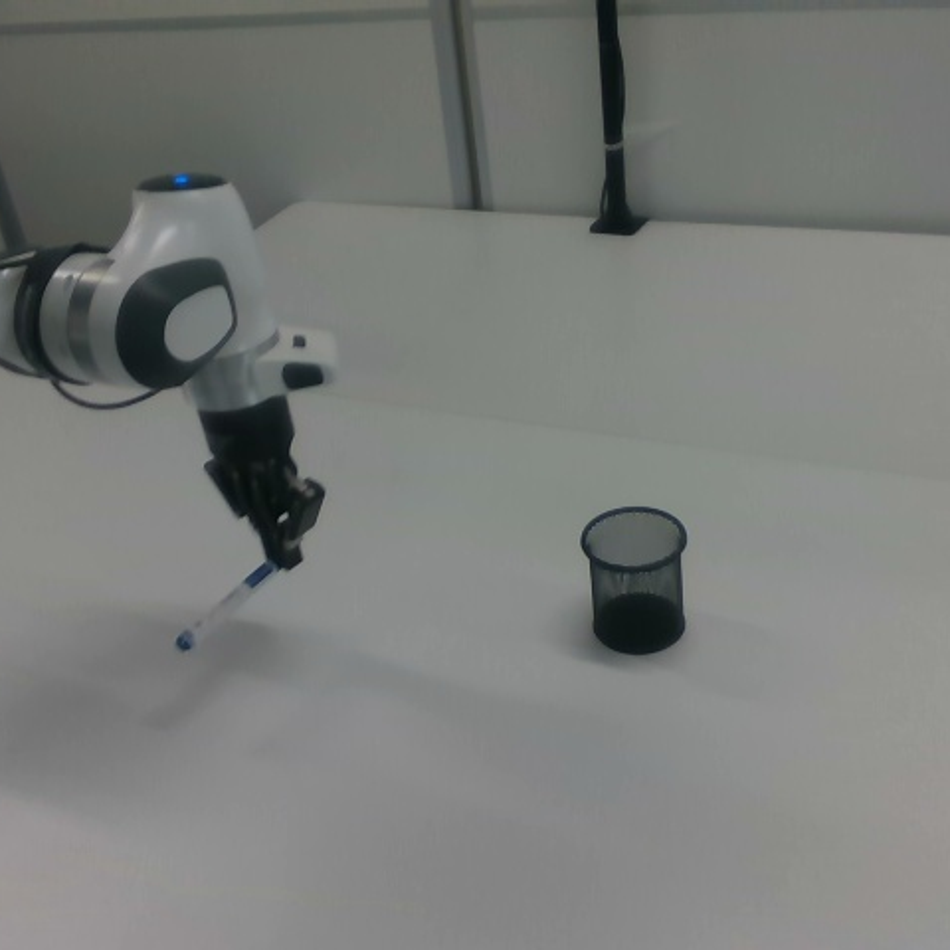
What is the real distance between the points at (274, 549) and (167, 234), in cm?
33.1
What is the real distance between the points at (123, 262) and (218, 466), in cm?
26.6
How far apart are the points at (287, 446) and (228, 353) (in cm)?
10.7
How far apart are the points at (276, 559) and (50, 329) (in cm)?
32.3
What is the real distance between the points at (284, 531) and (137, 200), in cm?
31.3
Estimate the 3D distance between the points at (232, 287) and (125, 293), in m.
0.102
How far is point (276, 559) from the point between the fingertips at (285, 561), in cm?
0.9
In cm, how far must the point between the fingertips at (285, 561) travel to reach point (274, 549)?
1.6
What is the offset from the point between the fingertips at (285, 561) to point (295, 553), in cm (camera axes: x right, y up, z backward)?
1.2, 0.9, 2.4
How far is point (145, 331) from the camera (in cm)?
83.2
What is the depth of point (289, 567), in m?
1.075
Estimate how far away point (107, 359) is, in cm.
84.1
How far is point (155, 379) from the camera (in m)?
0.856
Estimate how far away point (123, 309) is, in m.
0.826
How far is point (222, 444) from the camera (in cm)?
98.6
